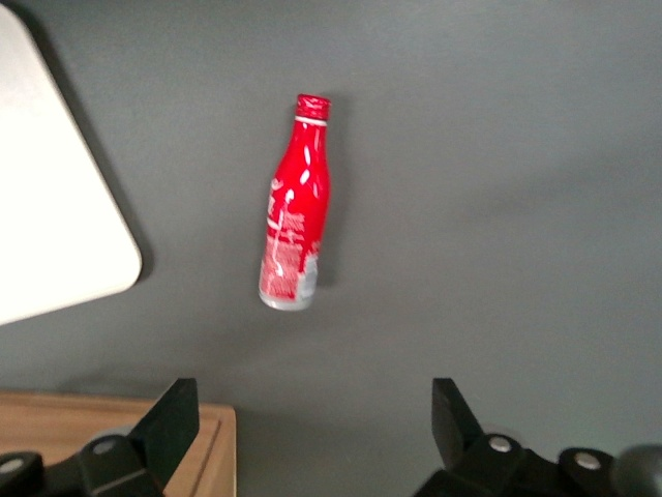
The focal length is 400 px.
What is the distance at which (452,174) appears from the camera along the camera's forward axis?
1.214 feet

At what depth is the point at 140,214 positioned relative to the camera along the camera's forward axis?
0.379 m

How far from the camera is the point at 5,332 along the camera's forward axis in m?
0.424

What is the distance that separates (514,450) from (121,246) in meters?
0.386

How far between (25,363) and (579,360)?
62.0 cm

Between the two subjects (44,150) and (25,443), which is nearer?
(44,150)

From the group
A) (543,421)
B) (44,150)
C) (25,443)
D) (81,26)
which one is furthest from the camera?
(543,421)

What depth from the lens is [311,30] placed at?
1.071 ft

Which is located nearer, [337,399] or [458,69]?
[458,69]

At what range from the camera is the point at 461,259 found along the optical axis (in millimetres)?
400

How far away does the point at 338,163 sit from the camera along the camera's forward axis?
366 millimetres

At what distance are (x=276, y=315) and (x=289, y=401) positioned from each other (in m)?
0.114

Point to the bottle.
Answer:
[297, 205]

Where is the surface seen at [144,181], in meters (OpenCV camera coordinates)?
(-0.178, -0.062, 0.368)

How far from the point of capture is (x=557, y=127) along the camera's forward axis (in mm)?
356

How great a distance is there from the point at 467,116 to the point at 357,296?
7.91 inches

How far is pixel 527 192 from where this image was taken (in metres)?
0.377

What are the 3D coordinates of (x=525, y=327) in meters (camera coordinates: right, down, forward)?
(0.206, 0.085, 0.429)
